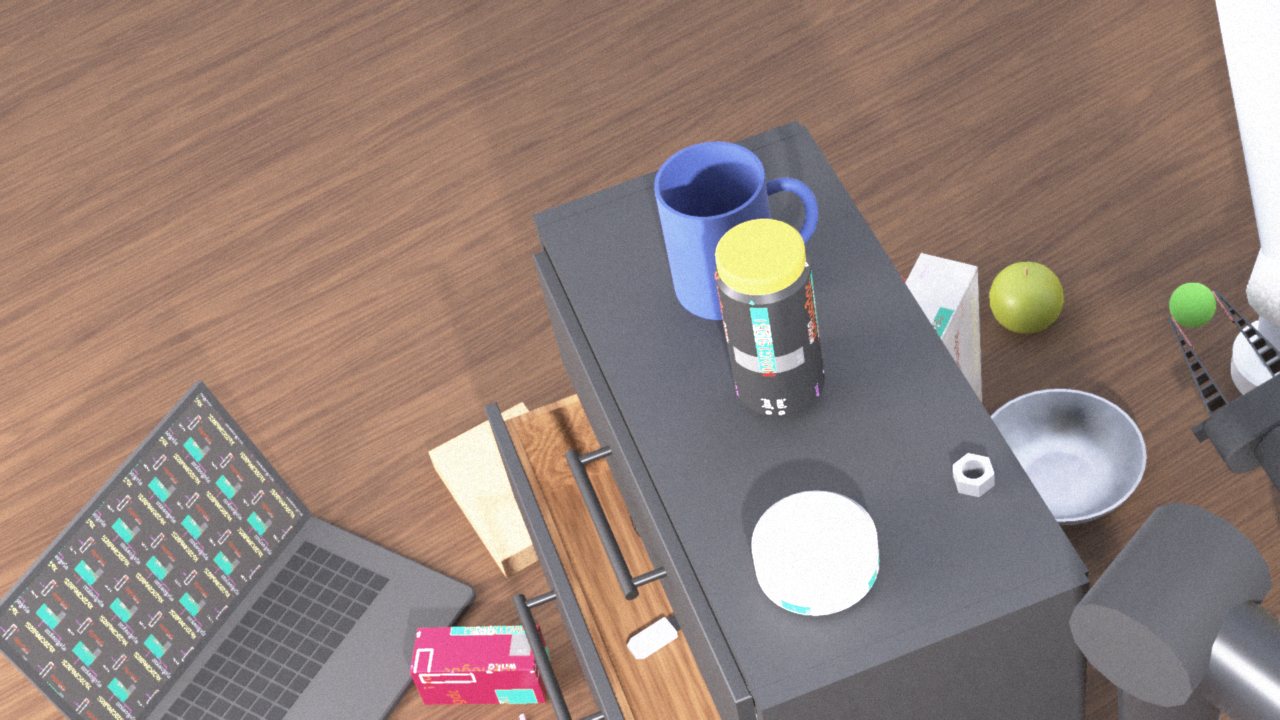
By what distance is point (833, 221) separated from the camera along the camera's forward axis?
5.168 ft

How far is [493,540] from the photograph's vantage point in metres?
1.99

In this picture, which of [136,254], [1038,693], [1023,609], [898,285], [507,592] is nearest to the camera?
[1023,609]

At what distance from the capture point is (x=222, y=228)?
2.40 metres

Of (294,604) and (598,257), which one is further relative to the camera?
(294,604)

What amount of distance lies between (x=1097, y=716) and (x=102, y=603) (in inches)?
37.24

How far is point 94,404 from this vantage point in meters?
2.24

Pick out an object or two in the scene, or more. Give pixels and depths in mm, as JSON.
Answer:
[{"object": "bowl", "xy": [1074, 451], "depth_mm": 1987}, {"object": "laptop", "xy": [217, 594], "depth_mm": 1992}]

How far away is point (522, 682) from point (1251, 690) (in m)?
0.95

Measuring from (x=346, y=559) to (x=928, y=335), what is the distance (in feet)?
2.58

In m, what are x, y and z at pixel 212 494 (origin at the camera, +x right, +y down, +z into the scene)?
(-0.431, 0.136, 1.985)

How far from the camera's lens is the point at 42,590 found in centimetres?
185.4

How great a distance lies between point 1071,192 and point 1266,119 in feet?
1.62

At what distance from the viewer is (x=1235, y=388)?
2.01m

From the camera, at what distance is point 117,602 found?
1.91 m

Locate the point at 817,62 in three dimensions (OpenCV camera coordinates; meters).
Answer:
(0.220, -0.368, 2.435)

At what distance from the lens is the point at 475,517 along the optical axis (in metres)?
2.02

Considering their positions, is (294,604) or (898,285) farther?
(294,604)
